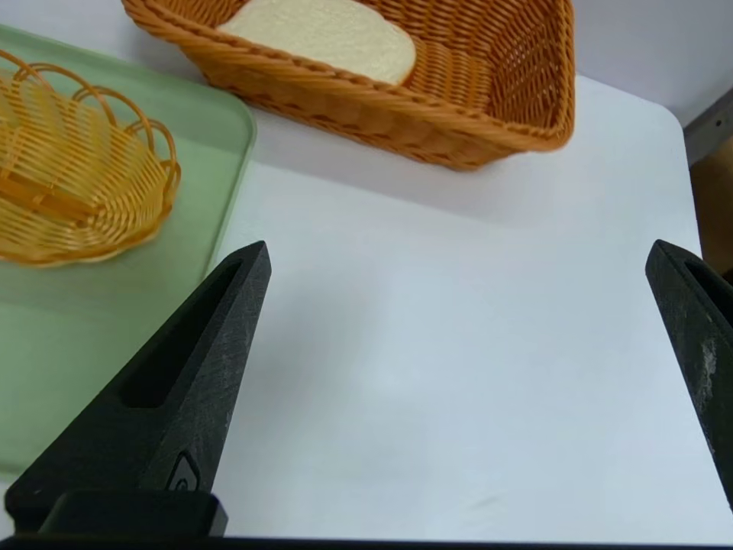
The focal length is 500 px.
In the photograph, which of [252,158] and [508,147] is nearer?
[508,147]

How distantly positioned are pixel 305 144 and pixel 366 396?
7.55 inches

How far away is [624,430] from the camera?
0.338 metres

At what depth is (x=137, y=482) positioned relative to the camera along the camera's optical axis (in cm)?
6.4

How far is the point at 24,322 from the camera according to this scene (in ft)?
0.955

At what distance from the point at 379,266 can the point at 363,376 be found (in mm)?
79

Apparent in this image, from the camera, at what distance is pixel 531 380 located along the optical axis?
33.9 cm

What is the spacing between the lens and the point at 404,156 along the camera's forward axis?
15.51 inches

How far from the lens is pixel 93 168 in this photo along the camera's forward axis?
1.048 ft

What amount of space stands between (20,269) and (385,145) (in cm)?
24.8

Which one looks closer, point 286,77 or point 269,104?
point 286,77

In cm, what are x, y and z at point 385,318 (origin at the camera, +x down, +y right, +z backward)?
(3.0, 1.4, -33.6)

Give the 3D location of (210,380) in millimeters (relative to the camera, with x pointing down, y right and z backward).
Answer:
(18, -26, -87)

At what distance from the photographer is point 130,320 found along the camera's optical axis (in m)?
0.302

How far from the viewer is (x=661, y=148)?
468 mm

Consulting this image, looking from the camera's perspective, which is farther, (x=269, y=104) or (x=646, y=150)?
(x=646, y=150)

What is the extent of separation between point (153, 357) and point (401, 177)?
1.047 ft

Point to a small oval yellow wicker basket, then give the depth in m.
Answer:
(21,183), 0.309 m
